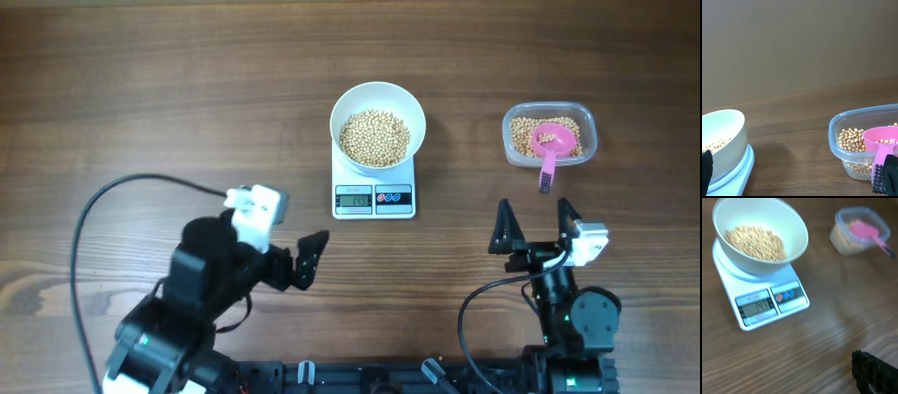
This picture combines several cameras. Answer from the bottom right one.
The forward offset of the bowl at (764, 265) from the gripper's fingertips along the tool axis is 0.197 m.
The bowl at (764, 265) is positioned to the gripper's left.
